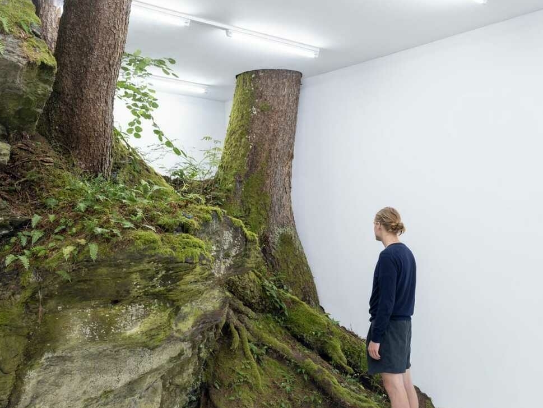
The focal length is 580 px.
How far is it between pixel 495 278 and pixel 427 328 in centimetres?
108

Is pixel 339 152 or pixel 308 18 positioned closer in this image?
pixel 308 18

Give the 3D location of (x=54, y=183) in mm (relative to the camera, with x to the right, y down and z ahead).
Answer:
(-1662, -151, 4393)

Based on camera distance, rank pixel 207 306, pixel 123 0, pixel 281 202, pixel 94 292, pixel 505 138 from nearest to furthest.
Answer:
pixel 94 292
pixel 207 306
pixel 123 0
pixel 505 138
pixel 281 202

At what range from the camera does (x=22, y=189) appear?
4242mm

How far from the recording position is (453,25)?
23.4 feet

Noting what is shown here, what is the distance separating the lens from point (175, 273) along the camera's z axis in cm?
410

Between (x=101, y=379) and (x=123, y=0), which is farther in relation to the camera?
(x=123, y=0)

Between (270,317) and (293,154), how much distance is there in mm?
3021

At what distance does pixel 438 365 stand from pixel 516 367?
3.21 ft

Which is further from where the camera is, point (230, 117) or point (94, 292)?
point (230, 117)

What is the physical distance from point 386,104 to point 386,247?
3707 millimetres

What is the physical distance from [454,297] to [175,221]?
4.14 m

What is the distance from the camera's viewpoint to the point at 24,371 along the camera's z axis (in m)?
3.62

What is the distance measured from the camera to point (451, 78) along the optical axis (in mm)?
7430

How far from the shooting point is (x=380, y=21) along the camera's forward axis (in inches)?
278

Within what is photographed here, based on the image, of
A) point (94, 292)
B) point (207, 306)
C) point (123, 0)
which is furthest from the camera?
point (123, 0)

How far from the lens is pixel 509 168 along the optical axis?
673 centimetres

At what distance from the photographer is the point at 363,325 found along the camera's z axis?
318 inches

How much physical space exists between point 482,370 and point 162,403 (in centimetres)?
385

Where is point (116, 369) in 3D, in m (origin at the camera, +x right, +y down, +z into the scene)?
(-1.10, 1.17, 3.99)

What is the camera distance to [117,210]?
13.8 feet

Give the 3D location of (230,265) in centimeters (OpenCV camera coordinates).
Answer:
(-36, 53, 490)
